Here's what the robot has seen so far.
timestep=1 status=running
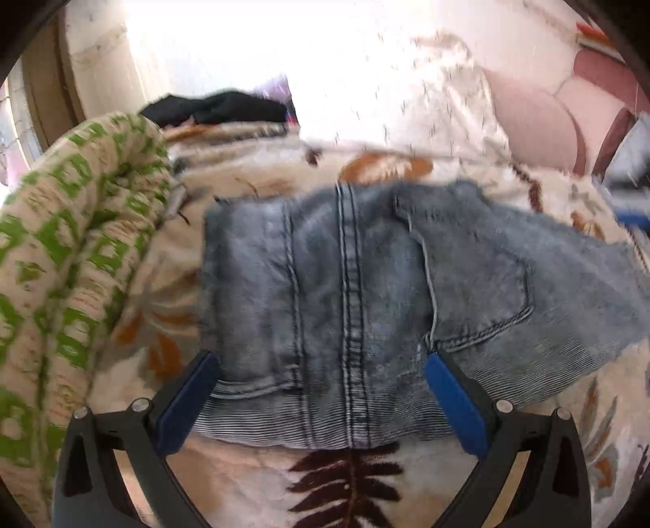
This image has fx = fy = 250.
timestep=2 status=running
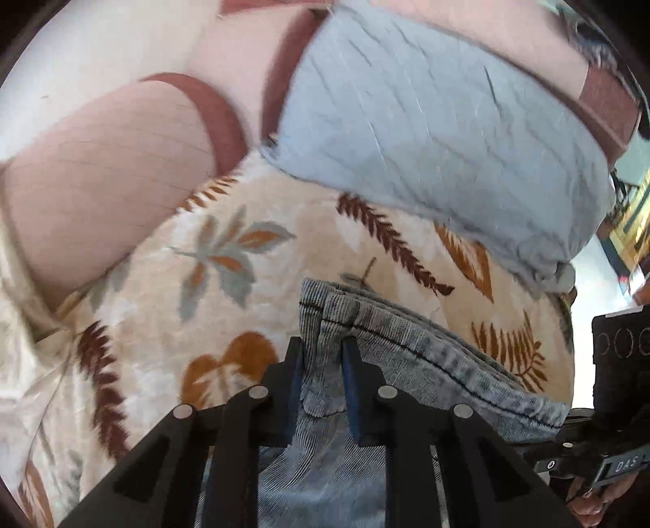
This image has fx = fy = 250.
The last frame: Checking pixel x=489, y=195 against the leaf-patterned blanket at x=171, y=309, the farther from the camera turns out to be pixel x=489, y=195.
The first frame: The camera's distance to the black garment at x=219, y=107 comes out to thirty-five centimetres.
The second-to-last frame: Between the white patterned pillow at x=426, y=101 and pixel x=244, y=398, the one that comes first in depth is pixel x=244, y=398.
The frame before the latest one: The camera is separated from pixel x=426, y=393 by eleven centimetres.
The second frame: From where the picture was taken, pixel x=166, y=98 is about twenty-seven centimetres away.
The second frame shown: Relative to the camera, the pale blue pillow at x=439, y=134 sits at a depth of twenty-nine centimetres.
